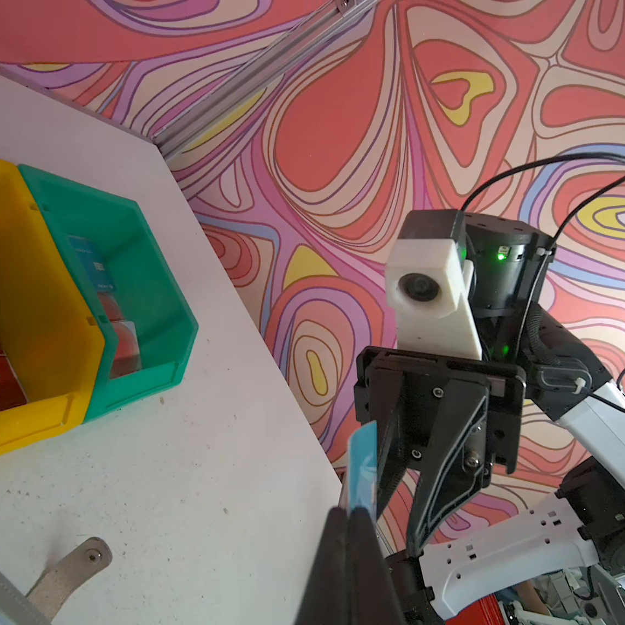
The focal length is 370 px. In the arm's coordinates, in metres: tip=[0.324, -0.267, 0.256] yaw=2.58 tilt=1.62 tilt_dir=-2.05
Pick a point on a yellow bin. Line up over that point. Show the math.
Yellow bin: pixel (55, 317)
Going straight down, the gripper lands: left of the image
Gap right in the image ≈ -0.093 m (measured in the arm's xy plane; from this camera angle, the point appears right of the landing spot)
Gap up in the image ≈ 0.179 m
Image right, in the arm's axes = (cos(yaw), sin(yaw)) = (cos(2.58), sin(2.58)) = (-0.846, 0.533)
Image up, in the arm's axes = (-sin(yaw), cos(yaw)) = (-0.533, -0.846)
Move = gap right × image right + gap up × image up = -0.093 × (-0.846, 0.533) + 0.179 × (-0.533, -0.846) = (-0.017, -0.201) m
New position = tip + move = (0.324, -0.267) + (-0.017, -0.201) = (0.307, -0.468) m
Length of the move = √((-0.017)² + (-0.201)²) = 0.202 m
Lined up to begin with (within 0.02 m)? 0.202 ≥ 0.02, so no
